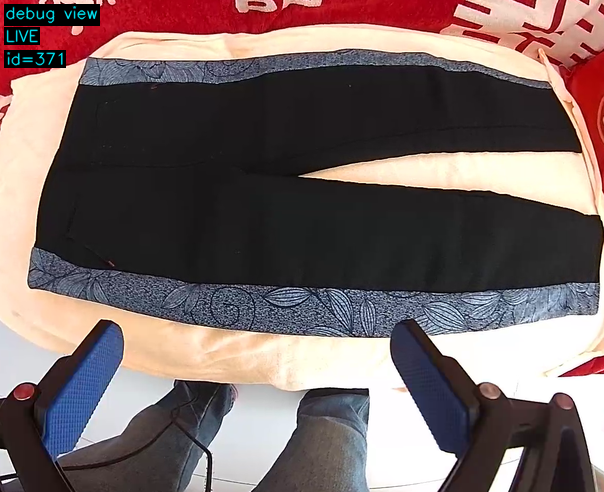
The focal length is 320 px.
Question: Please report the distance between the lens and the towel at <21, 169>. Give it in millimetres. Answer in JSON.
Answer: {"result_mm": 369}

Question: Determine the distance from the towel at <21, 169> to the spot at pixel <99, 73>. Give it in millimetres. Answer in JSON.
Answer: {"result_mm": 215}

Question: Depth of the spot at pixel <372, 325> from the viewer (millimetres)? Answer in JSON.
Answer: {"result_mm": 336}

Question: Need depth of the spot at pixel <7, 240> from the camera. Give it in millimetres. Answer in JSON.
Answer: {"result_mm": 353}

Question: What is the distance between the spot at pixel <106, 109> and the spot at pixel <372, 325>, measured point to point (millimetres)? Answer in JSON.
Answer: {"result_mm": 456}

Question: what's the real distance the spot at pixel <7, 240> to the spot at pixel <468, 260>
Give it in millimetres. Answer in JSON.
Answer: {"result_mm": 673}

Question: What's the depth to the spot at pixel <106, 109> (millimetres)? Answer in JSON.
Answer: {"result_mm": 367}

